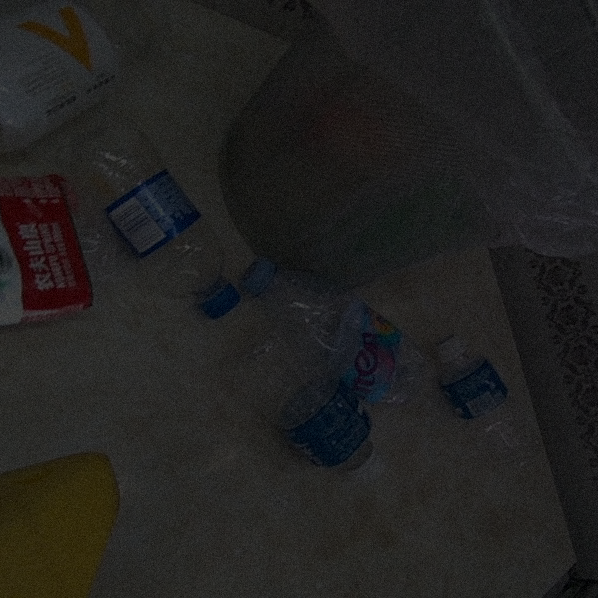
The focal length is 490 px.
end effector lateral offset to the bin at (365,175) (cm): 0.3 to the right
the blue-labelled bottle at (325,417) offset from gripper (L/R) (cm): 2.6 to the left
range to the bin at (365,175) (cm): 34.0
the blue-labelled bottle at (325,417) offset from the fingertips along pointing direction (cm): 23.0
